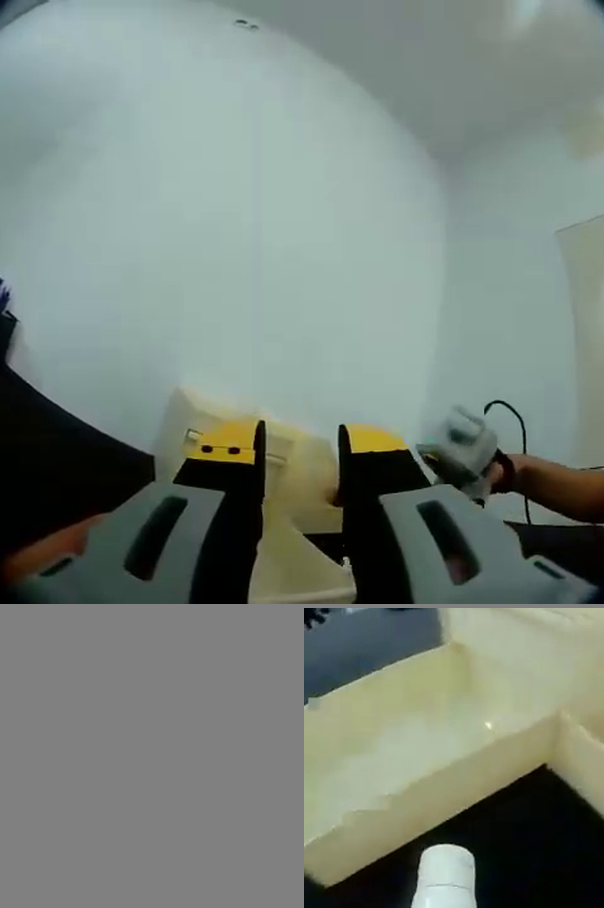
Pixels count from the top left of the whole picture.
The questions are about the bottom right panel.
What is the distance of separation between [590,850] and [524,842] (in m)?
0.047

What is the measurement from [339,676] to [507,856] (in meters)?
0.311

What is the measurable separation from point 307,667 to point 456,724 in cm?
29.3

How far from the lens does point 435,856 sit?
14.0cm

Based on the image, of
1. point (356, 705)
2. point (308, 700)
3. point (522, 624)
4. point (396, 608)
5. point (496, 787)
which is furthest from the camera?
point (396, 608)

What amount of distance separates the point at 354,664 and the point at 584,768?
1.064ft

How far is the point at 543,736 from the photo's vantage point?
18.7 cm

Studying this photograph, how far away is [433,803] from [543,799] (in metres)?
0.084

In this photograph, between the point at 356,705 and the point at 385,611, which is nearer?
the point at 356,705

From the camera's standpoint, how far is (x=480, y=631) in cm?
20.7

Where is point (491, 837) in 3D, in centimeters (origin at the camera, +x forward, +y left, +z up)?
(17.7, -2.5, -5.2)

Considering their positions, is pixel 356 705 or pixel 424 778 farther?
pixel 356 705

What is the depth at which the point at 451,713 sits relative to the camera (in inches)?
10.31

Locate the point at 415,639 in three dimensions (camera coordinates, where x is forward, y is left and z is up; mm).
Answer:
(409, 57, 187)

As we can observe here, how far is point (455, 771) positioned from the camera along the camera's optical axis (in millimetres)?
156

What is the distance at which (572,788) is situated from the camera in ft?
0.664

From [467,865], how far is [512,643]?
0.150 metres

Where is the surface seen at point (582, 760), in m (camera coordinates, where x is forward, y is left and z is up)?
(0.183, -0.089, 0.001)

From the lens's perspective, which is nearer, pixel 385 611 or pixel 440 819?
pixel 440 819

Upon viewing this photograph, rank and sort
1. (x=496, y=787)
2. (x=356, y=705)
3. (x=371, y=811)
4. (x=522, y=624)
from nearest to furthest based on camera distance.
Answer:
(x=371, y=811) < (x=522, y=624) < (x=496, y=787) < (x=356, y=705)

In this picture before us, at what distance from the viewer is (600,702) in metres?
0.196

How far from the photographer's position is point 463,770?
0.525 feet

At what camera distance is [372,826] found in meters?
0.144
